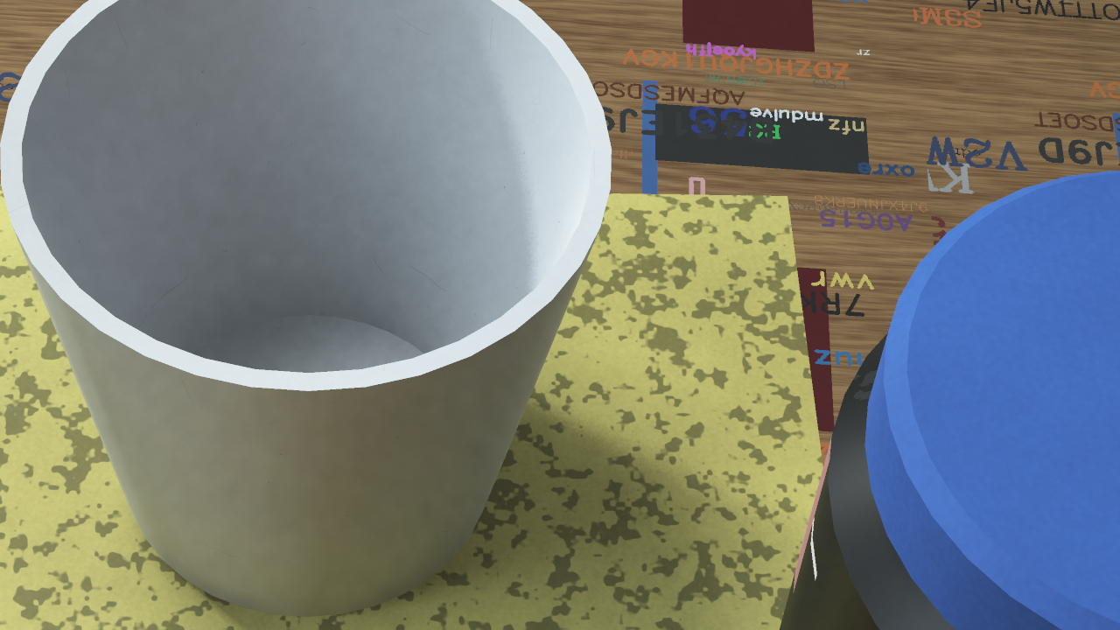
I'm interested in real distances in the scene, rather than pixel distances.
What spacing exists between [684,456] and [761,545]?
0.83 inches

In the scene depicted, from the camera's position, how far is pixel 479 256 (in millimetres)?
422

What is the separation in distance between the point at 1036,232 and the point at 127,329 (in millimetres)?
133

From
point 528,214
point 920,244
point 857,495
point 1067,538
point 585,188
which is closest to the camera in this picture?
point 1067,538

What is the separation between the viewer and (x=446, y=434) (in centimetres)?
37.2

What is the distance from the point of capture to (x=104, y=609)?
414 mm

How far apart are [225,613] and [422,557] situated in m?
0.033

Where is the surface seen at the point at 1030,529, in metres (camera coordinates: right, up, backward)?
(0.045, -0.020, -0.249)

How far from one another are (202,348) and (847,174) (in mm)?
1017

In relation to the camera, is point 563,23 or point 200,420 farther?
point 563,23

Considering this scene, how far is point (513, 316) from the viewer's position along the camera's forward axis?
35.7 centimetres

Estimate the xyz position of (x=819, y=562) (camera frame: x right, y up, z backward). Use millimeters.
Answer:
(28, -26, -280)

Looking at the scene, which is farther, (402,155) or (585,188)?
(402,155)

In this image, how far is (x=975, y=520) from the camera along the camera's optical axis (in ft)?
0.818

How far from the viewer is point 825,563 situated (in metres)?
0.276

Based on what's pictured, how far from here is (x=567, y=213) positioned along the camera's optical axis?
0.387 metres

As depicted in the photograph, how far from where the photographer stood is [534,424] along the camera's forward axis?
1.451 ft
